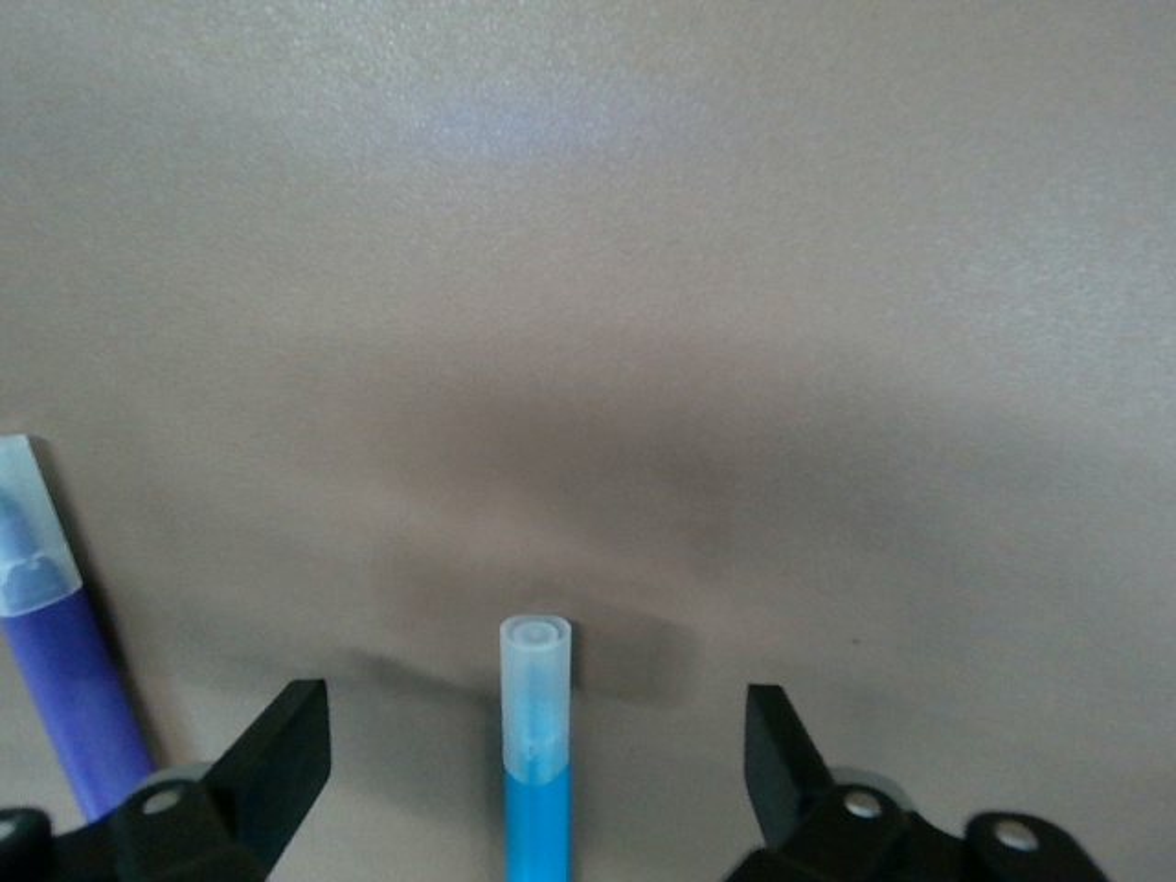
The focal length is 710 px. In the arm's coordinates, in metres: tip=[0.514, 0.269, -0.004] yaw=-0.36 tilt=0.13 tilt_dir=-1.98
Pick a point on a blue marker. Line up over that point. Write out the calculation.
Blue marker: pixel (535, 745)
Going straight down, the gripper lands at: (545, 702)
Error right in the image ≈ -0.002 m
Error up in the image ≈ -0.007 m
Image right, in the arm's axes = (cos(yaw), sin(yaw)) = (cos(-0.36), sin(-0.36)) = (0.936, -0.352)
Image up, in the arm's axes = (-sin(yaw), cos(yaw)) = (0.352, 0.936)
Move = error right · image right + error up · image up = -0.002 · (0.936, -0.352) + (-0.007) · (0.352, 0.936) = (-0.004, -0.006) m
New position = tip + move = (0.514, 0.269) + (-0.004, -0.006) = (0.510, 0.263) m
Distance to move = √((-0.004)² + (-0.006)²) = 0.007 m
Lined up before the move (within 0.02 m)? 0.007 < 0.02, so yes
